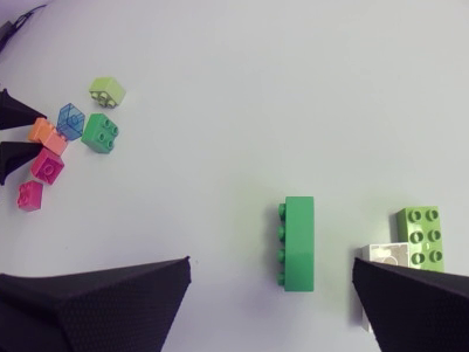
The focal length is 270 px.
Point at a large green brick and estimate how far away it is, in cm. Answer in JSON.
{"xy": [297, 209], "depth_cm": 17.4}
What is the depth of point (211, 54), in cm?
26.0
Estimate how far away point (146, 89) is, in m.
0.253
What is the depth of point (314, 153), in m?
0.218
